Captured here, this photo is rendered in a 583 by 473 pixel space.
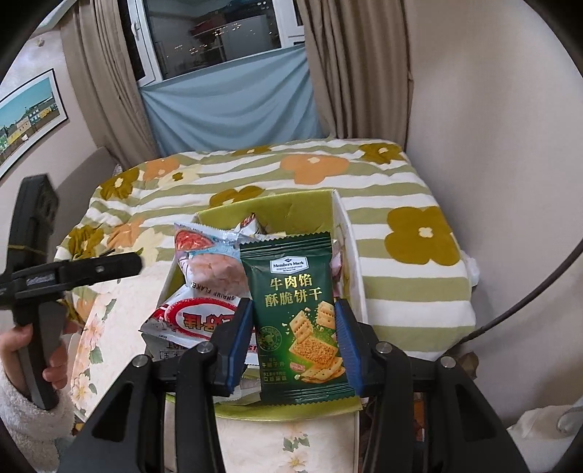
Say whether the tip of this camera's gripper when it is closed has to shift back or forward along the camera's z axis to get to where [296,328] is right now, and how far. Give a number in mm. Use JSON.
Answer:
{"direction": "back", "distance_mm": 24}

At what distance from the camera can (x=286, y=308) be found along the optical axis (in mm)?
109

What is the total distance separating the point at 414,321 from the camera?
0.479 meters

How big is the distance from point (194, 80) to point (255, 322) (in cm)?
160.8

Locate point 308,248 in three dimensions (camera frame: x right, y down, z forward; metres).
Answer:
(0.009, 0.000, 0.122)

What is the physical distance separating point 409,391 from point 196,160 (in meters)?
1.477

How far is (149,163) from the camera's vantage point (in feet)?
3.723

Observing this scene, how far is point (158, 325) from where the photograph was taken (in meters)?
0.147

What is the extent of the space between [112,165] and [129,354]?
64.08 inches

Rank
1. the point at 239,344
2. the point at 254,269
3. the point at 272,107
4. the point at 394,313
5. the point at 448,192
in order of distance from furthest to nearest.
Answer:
1. the point at 272,107
2. the point at 448,192
3. the point at 394,313
4. the point at 254,269
5. the point at 239,344

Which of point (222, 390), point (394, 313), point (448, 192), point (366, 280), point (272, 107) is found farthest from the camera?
point (272, 107)

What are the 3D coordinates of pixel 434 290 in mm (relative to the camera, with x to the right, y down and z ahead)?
(378, 113, 504)

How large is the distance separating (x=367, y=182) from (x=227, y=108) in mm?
1076

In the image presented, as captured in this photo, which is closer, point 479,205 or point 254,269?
point 254,269

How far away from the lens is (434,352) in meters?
0.453

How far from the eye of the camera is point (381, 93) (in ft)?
3.266

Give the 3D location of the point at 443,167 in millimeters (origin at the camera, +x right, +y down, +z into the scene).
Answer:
(672, -362, 786)

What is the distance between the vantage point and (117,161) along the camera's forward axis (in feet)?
4.107

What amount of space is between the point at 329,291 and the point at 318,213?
270 millimetres

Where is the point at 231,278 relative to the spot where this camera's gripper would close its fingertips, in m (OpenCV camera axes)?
(-0.050, -0.012, 0.044)

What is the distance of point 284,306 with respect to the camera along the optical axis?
0.109m

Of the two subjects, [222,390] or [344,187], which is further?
[344,187]

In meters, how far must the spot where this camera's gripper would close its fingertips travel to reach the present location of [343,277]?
0.184

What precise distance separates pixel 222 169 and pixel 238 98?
1.924ft

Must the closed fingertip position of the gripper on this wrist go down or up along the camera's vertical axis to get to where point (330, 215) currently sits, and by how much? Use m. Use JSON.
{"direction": "up", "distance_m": 0.091}

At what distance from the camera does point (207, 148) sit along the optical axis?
1454 millimetres
